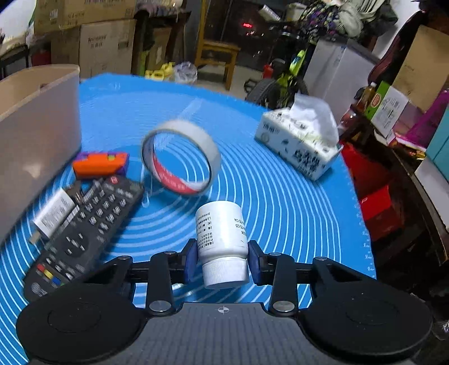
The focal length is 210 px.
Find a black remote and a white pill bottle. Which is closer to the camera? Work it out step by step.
Black remote: at (84, 225), depth ≈ 15.8 cm
White pill bottle: at (220, 233), depth ≈ 12.4 cm
Depths: 12.4 < 15.8
Closer: white pill bottle
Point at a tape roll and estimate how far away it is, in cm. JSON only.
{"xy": [179, 156], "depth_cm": 28.1}
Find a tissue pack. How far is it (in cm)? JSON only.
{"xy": [300, 146], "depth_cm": 29.9}
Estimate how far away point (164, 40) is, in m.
1.185
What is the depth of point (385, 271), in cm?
52.7
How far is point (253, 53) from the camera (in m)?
2.468
